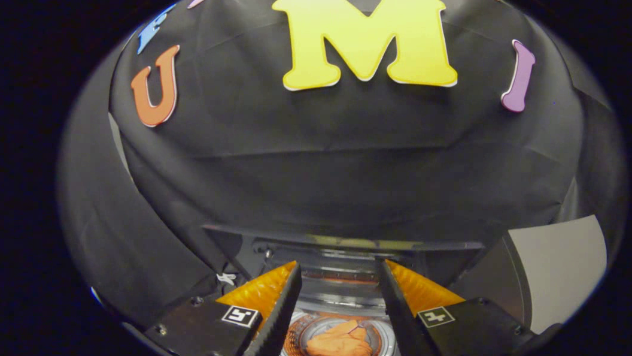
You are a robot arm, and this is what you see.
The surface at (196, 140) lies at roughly 50 centimetres from the camera.
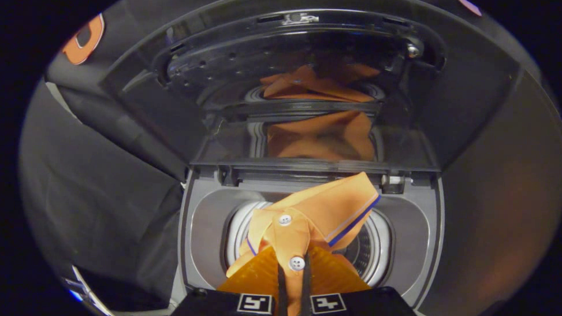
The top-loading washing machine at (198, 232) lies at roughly 23 centimetres from the camera.
